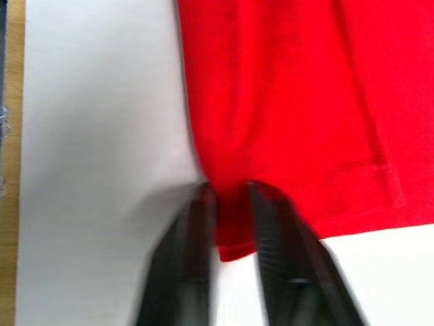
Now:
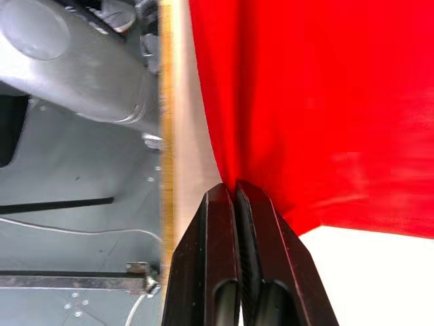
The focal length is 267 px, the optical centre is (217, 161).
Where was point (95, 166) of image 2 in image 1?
out of view
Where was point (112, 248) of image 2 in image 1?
out of view
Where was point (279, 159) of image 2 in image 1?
moved
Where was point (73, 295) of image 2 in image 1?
out of view
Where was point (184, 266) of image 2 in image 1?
on the gripper
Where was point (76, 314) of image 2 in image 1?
out of view
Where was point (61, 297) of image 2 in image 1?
out of view
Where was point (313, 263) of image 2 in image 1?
on the gripper
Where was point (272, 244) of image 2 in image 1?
on the gripper
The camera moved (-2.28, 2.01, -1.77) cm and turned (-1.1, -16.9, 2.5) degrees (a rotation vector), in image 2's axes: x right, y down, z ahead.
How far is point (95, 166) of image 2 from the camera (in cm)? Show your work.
Match in image 1: out of view, so can't triangulate
Estimated depth ≈ 84.1 cm
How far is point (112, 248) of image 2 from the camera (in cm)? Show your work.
Match in image 1: out of view, so can't triangulate
Estimated depth ≈ 82.4 cm
